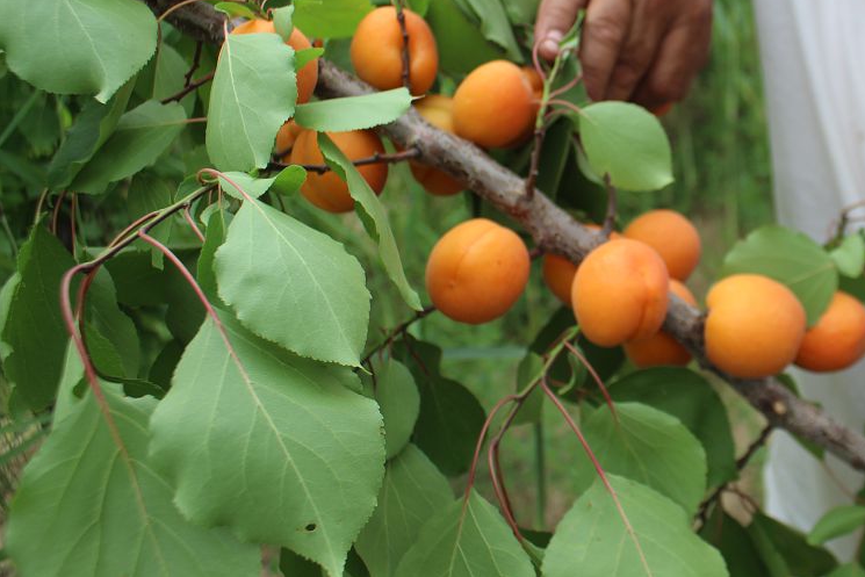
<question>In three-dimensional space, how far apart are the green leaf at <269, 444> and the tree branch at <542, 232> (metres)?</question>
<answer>Looks like 0.201 m.</answer>
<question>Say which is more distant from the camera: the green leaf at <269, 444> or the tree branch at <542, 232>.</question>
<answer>The farther one is the tree branch.</answer>
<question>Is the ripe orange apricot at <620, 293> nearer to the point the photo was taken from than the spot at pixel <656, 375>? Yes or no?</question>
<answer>Yes.</answer>
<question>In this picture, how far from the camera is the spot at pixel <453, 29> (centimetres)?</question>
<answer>About 63.7 cm from the camera.</answer>
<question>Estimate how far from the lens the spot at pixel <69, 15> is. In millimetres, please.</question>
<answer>Its depth is about 442 mm.</answer>
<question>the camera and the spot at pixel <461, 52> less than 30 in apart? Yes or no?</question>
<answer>Yes.</answer>
